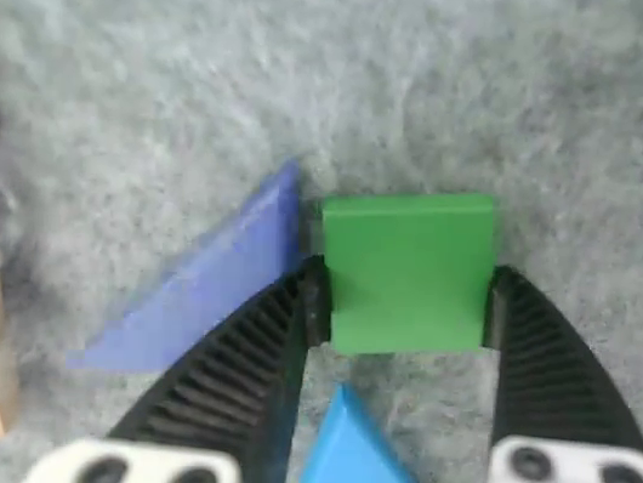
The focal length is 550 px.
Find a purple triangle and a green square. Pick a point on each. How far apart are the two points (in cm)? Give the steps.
Purple triangle: pixel (200, 284), depth: about 11.7 cm
Green square: pixel (408, 267), depth: about 11.2 cm
Offset in the image plane: about 4.4 cm
Depth offset = 11.7 - 11.2 = 0.5 cm
Distance = sqrt(offset in the image plane^2 + depth offset^2) = sqrt(4.4^2 + 0.5^2) = 4.4 cm
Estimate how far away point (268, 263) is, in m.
0.115
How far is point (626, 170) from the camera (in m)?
0.115
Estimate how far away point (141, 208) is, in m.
0.119
